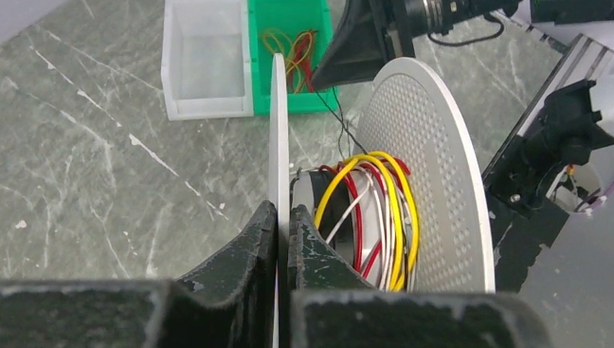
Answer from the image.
Of the two, point (456, 87) and point (553, 261), which one is farther back?
Point (456, 87) is the farther one.

Of the two, point (189, 150) and point (380, 9), which one is farther back?
Point (189, 150) is the farther one.

Depth estimate for point (325, 114), please. Use cm.
Maybe 63.0 centimeters.

distance point (189, 150) and point (325, 114)
Use cm.
21.0 centimeters

Can you tell how far point (508, 262) is from the camera? Use cm.
Close to 55.8 centimeters.

How far are point (553, 261) and point (508, 262) from each other? Use cm.
Approximately 6.7 centimeters.

What's the depth of point (588, 217) in this frame? Use cm.
I'd say 59.4 centimeters.

